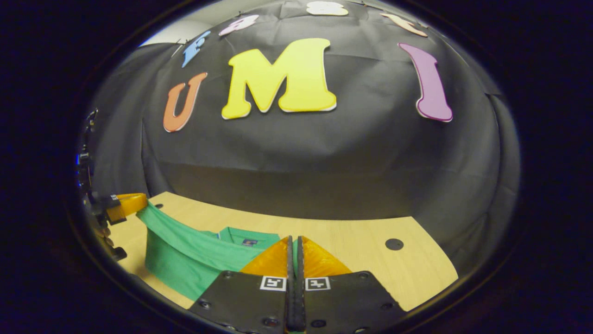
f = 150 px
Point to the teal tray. teal tray not found
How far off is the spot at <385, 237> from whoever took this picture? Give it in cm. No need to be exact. 32 centimeters
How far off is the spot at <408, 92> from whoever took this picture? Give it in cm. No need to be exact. 25 centimeters
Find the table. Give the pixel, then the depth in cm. <362, 245>, 30 centimeters
